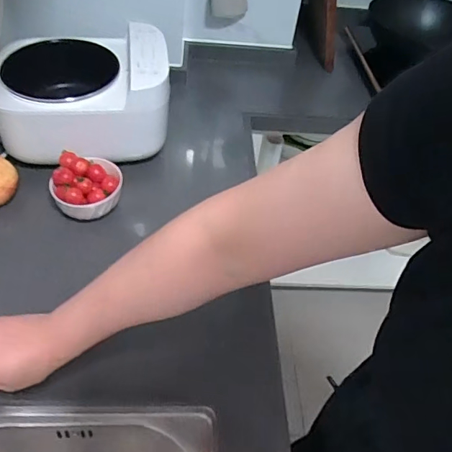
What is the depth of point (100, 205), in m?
0.728
